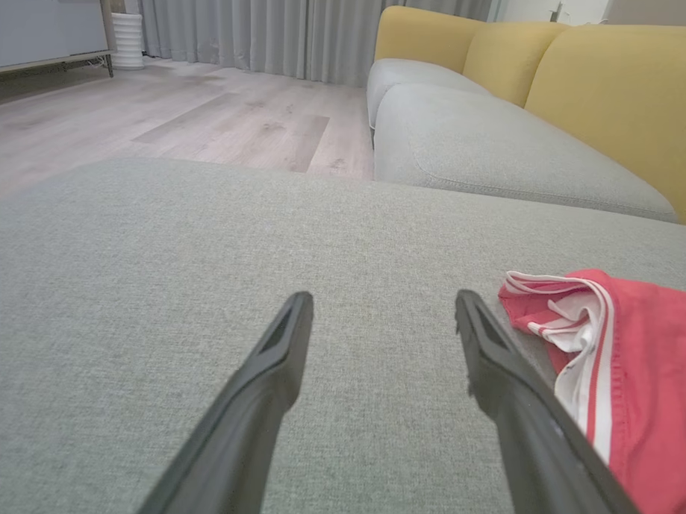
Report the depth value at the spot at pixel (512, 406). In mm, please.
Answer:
It's about 68 mm away.
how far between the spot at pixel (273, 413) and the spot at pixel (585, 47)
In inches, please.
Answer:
Approximately 59.2 in.
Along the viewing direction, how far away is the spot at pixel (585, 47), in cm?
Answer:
Looks like 112.2 cm.
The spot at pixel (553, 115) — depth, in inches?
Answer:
It's about 49.9 in away.
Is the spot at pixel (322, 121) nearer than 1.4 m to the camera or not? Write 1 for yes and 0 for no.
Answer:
0
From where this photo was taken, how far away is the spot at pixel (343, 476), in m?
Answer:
Depth: 0.154 m.
